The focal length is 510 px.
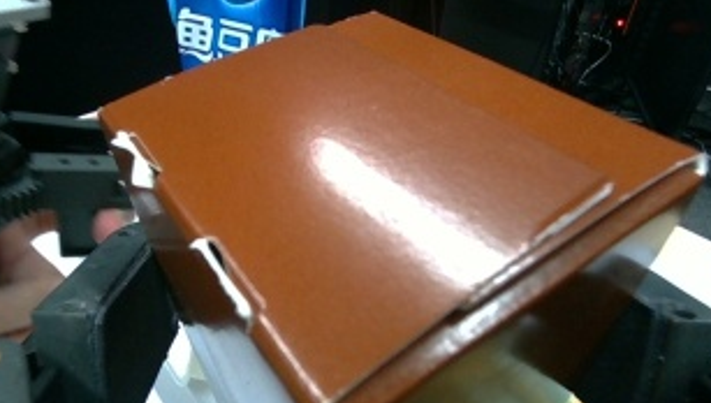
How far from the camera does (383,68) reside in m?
0.07

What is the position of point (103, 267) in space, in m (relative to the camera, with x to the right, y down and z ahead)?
(-0.038, 0.010, 0.073)

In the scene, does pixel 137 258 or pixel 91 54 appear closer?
pixel 137 258

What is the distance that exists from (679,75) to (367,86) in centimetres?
177.5

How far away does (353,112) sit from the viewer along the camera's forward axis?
6.7 centimetres

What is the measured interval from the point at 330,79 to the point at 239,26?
333 millimetres

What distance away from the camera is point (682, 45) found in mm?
1569

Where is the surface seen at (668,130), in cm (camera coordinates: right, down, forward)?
(90.6, -20.4, 156.8)

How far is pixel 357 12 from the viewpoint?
157.7cm

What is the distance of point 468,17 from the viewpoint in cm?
155.3

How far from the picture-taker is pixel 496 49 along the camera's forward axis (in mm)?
1576

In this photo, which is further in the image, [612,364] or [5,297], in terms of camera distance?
[5,297]

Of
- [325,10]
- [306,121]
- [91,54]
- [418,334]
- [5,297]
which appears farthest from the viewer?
[325,10]

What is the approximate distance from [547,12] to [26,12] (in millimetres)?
1539

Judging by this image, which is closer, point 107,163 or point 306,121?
point 306,121

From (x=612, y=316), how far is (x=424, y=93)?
0.132ft

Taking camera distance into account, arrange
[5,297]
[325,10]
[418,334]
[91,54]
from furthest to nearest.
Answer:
[325,10] > [91,54] > [5,297] > [418,334]

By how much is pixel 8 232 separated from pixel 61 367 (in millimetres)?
155

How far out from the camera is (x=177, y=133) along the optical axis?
6.4 cm

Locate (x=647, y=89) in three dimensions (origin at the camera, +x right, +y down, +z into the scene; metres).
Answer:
(0.960, -0.370, 1.777)

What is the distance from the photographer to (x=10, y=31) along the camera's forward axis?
154mm

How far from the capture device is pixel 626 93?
1.94 meters

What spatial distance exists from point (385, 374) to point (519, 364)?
22 mm
